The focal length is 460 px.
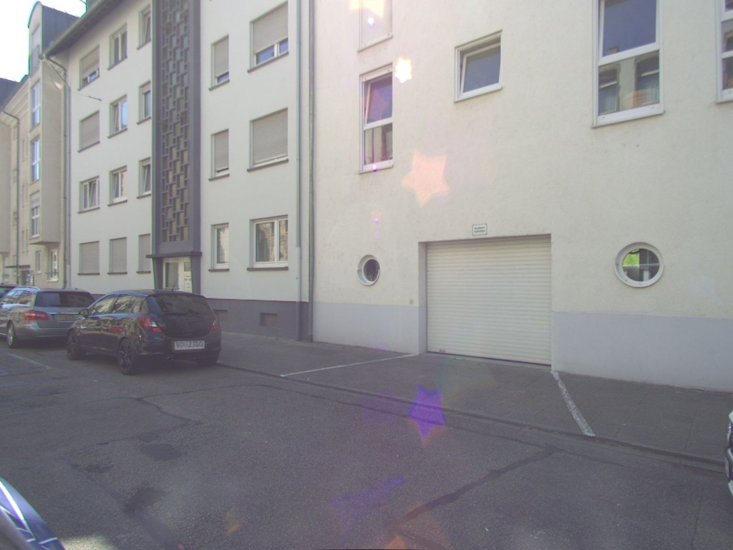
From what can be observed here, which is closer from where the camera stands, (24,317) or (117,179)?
(24,317)

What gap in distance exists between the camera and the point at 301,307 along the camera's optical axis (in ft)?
38.4

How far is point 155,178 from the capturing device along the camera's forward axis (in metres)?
16.3

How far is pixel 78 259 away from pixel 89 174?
153 inches

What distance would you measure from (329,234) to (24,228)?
26742mm

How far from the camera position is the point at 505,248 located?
338 inches

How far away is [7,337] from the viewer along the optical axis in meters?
11.3

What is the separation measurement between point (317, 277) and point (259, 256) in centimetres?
290

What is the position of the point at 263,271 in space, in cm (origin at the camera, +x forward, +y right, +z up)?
(1270, -286, 11)

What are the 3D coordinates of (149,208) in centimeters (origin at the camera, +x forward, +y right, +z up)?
(1707, -805, 238)

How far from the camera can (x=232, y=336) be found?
12.7 meters

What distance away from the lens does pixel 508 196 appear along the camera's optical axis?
323 inches

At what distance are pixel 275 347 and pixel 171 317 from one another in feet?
10.0

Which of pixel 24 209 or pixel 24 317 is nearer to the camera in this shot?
pixel 24 317

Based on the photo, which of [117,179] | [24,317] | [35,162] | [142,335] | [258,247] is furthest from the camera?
[35,162]

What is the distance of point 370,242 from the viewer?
1025cm

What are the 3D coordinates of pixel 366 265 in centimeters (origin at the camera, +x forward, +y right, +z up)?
(1059, 0, 21)

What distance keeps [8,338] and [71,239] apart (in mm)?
12573

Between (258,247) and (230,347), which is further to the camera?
(258,247)

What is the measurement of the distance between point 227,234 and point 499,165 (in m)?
8.50

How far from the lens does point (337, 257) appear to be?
1090 centimetres

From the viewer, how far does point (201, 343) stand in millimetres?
8377

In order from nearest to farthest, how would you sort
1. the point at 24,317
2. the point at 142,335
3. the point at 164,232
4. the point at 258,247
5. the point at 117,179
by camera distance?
the point at 142,335
the point at 24,317
the point at 258,247
the point at 164,232
the point at 117,179
